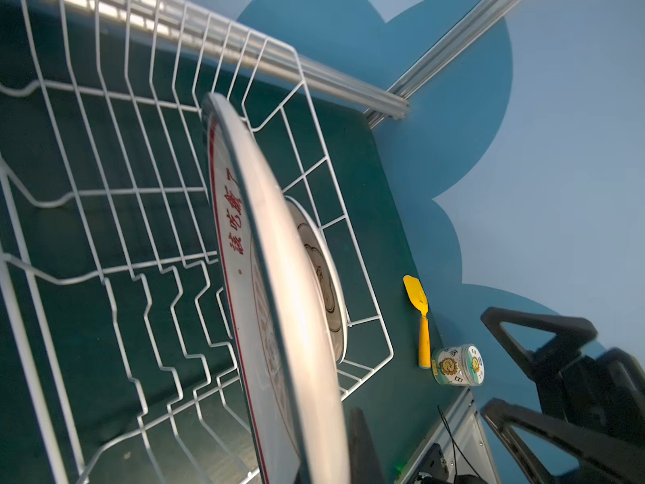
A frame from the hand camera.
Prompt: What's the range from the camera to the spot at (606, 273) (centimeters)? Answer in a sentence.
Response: The camera is separated from the spot at (606, 273) by 47.4 centimeters.

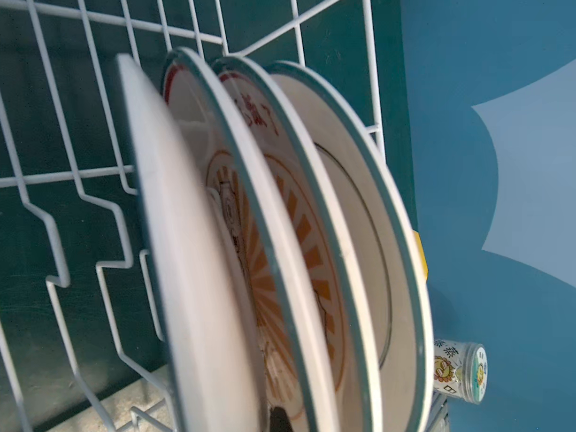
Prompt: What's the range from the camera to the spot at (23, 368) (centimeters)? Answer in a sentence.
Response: The camera is separated from the spot at (23, 368) by 15.2 centimeters.

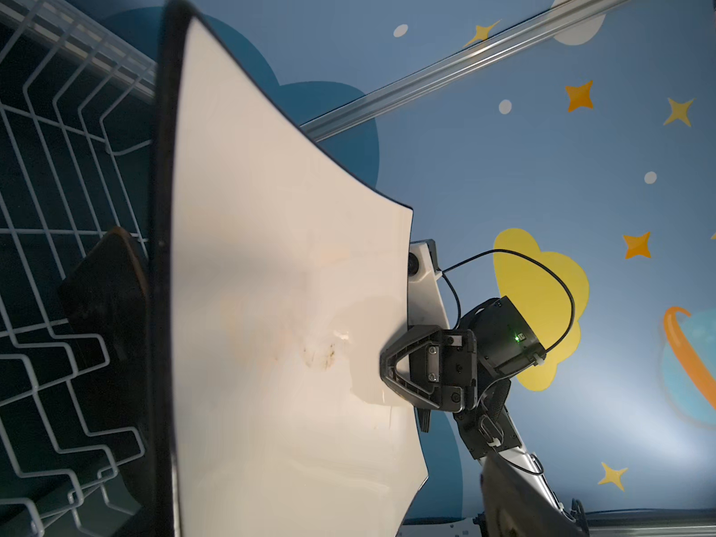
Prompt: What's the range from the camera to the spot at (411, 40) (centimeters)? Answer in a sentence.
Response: The camera is separated from the spot at (411, 40) by 57.1 centimeters.

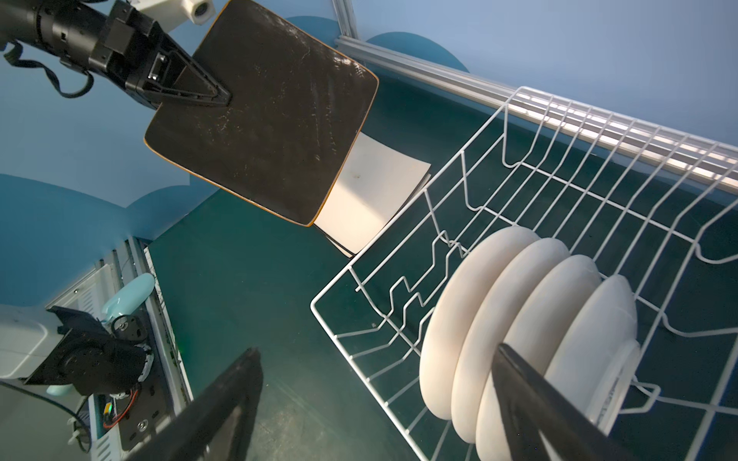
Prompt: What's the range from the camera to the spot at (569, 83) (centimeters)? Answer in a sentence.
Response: The camera is separated from the spot at (569, 83) by 42.5 centimeters.

